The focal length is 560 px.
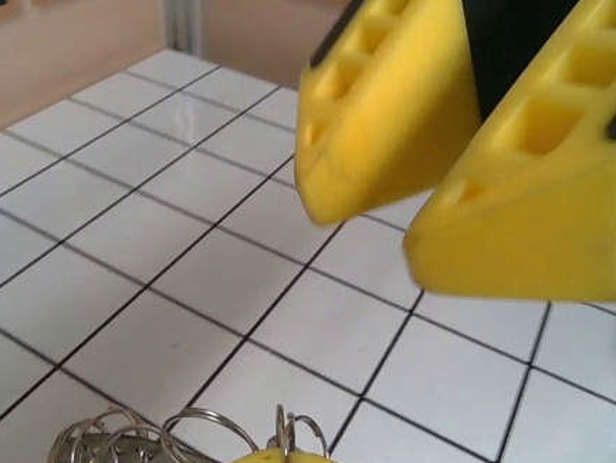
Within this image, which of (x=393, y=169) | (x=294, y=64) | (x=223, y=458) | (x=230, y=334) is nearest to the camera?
(x=393, y=169)

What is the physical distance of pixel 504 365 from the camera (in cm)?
43.9

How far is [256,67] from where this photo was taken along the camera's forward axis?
86.0cm

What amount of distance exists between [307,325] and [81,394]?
0.178 m

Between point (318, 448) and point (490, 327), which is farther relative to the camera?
point (490, 327)

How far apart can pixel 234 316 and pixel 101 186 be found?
0.732ft

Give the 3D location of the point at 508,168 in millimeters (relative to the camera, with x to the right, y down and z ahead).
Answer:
(32, -10, 92)

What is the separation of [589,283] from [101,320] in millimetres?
402

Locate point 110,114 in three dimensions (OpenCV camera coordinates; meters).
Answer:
(-0.241, -0.142, 0.681)

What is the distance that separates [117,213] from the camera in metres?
0.536

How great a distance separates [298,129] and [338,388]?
30.8cm

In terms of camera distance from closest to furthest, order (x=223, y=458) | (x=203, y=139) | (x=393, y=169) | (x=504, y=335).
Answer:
(x=393, y=169)
(x=223, y=458)
(x=504, y=335)
(x=203, y=139)

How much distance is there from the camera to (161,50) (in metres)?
0.861

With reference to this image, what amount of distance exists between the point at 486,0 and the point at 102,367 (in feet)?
1.176

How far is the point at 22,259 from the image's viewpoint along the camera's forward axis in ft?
1.562

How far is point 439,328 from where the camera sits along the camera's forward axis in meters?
0.462

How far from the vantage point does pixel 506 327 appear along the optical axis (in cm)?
47.1

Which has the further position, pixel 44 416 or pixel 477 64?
pixel 44 416

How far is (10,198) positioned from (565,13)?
1.751 feet

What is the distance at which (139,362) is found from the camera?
1.331 ft

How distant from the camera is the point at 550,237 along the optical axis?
0.299 ft

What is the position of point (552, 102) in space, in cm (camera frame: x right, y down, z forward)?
(3.9, -2.1, 9.5)
